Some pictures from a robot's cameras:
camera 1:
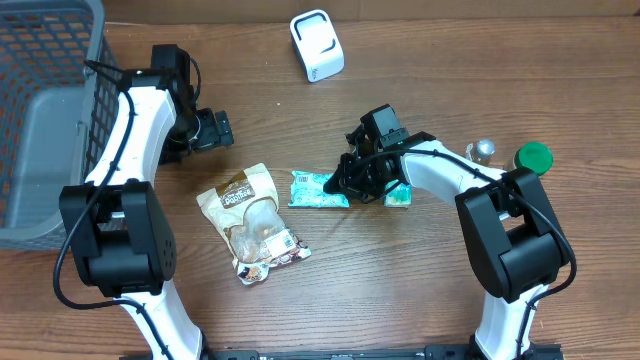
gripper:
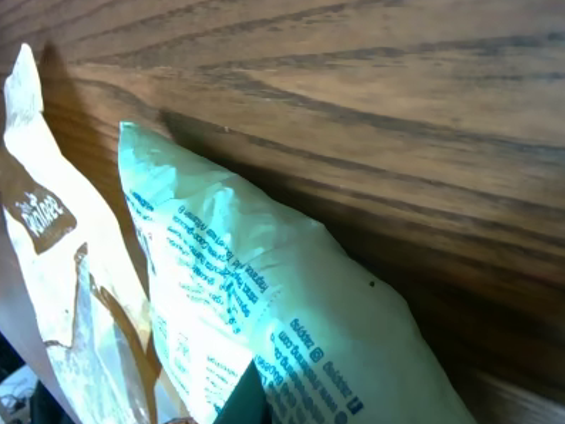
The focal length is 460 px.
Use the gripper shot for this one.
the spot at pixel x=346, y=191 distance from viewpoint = 94 mm
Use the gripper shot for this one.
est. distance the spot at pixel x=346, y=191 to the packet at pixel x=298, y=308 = 27 mm
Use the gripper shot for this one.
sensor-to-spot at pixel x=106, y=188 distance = 191 mm
